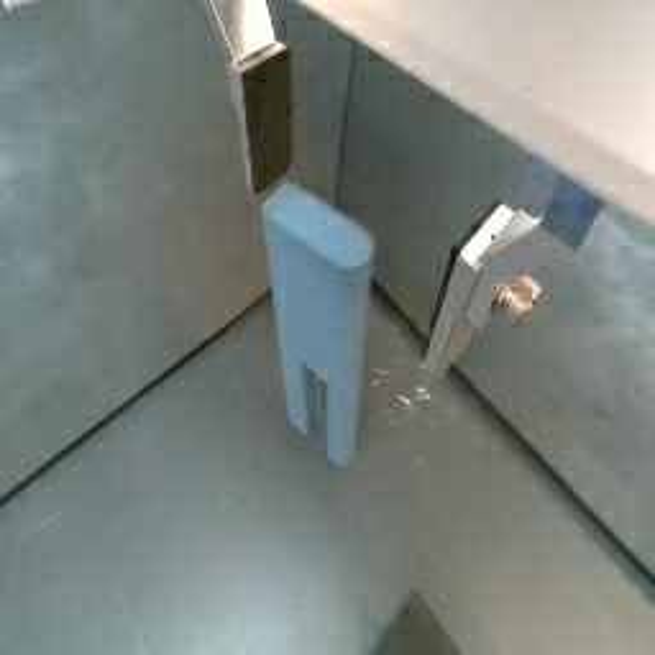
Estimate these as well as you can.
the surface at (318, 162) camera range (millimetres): 376
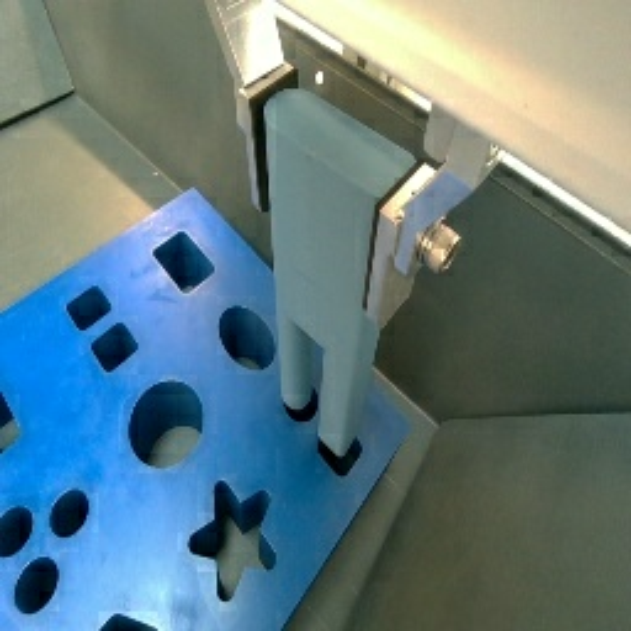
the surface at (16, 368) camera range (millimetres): 236
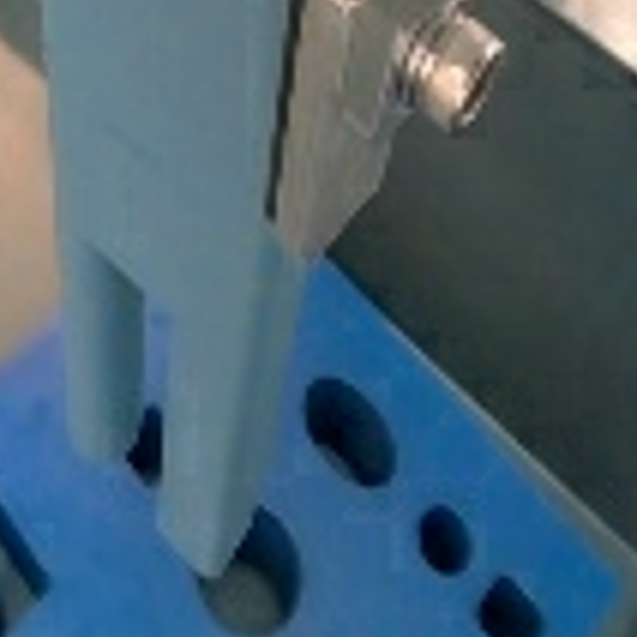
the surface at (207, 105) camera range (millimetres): 131
